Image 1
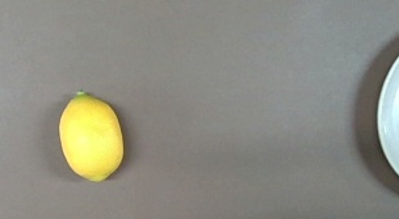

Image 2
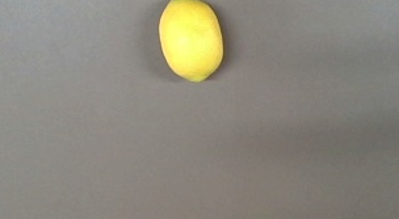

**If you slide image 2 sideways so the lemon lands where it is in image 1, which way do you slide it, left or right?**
left

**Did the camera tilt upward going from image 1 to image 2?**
no

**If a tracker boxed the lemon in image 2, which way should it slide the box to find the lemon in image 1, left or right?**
left

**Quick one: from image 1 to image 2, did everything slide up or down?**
up

